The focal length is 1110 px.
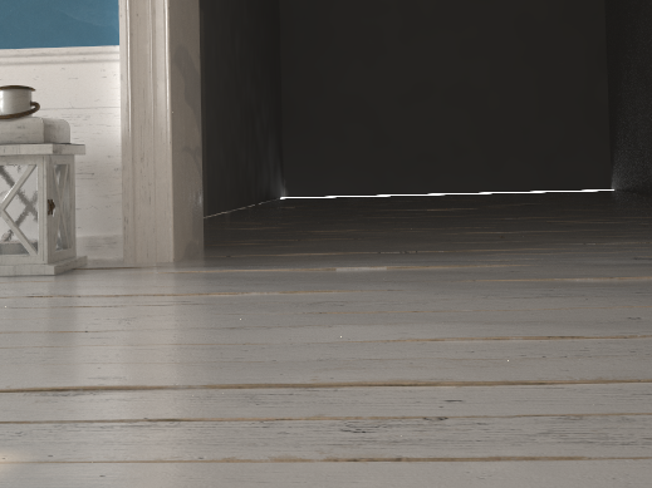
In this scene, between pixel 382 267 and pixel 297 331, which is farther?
pixel 382 267

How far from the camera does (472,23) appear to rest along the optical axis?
8.85 meters

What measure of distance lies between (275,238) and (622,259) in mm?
1448

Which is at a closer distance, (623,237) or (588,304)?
(588,304)

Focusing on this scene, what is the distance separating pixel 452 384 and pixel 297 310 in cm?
72

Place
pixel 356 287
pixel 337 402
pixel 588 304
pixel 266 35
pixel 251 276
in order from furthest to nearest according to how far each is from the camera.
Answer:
1. pixel 266 35
2. pixel 251 276
3. pixel 356 287
4. pixel 588 304
5. pixel 337 402

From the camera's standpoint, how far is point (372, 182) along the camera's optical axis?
9.01m

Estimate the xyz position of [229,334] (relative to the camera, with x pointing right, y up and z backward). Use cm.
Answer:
(-15, -13, -170)

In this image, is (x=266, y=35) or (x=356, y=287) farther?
(x=266, y=35)

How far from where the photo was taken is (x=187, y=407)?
47.3 inches

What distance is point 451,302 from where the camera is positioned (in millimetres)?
2003

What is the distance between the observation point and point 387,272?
260 cm

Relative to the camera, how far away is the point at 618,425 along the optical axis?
3.48 feet

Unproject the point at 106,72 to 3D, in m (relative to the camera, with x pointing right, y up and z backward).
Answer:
(-0.61, 0.47, -3.05)

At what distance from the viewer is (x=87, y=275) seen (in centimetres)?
273

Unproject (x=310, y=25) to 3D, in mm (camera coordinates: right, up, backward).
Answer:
(-124, 1784, -8964)

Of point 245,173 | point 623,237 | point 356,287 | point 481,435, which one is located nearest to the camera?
point 481,435

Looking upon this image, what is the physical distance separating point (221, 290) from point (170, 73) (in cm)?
92

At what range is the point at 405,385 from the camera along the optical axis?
1.28 meters

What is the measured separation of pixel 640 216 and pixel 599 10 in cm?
449

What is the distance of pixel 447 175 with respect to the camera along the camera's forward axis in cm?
895

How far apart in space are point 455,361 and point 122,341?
53 cm

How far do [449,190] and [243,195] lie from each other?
8.16 ft
